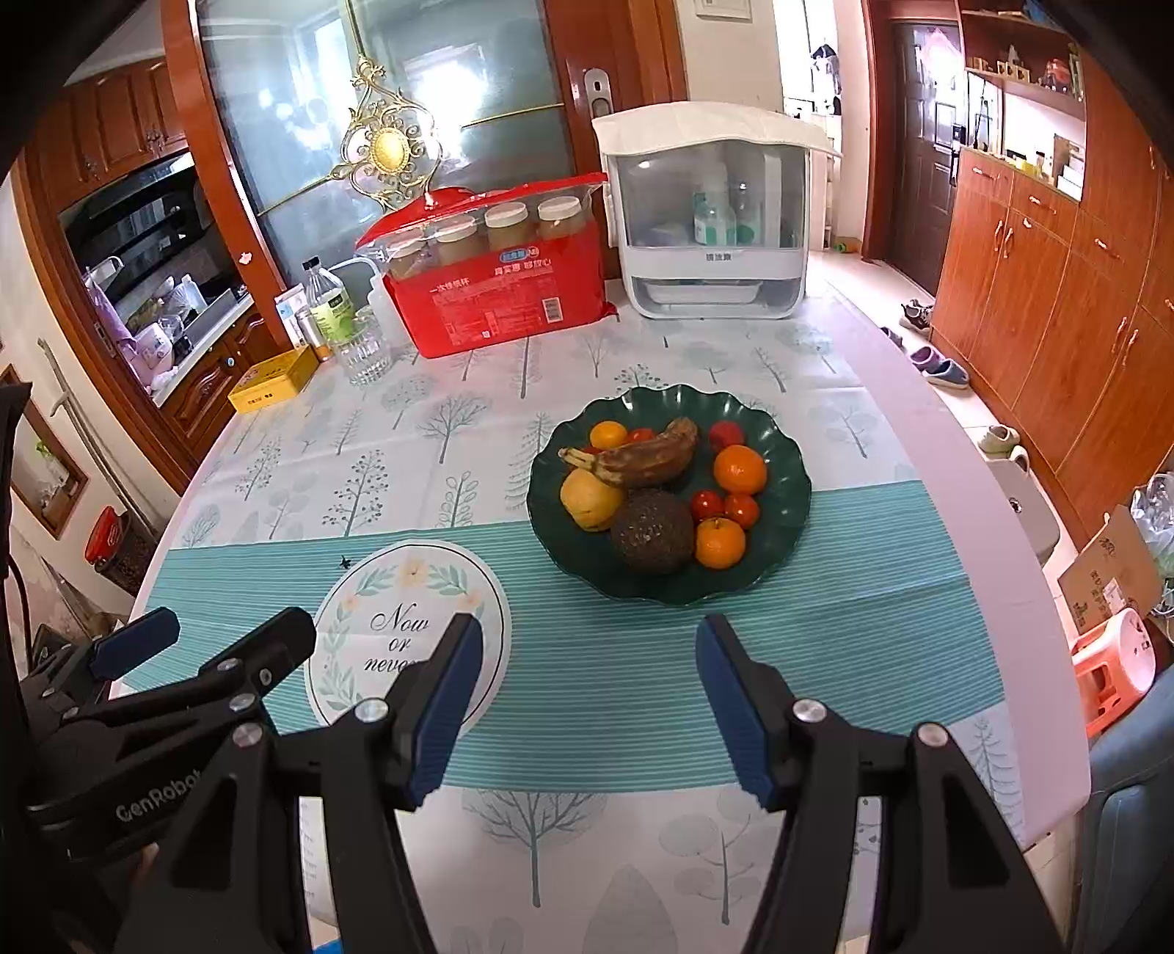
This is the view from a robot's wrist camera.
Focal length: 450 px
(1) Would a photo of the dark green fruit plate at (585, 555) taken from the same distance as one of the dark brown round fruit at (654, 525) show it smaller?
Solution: No.
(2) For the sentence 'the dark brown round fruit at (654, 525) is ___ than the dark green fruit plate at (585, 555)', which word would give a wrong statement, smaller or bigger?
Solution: Bigger.
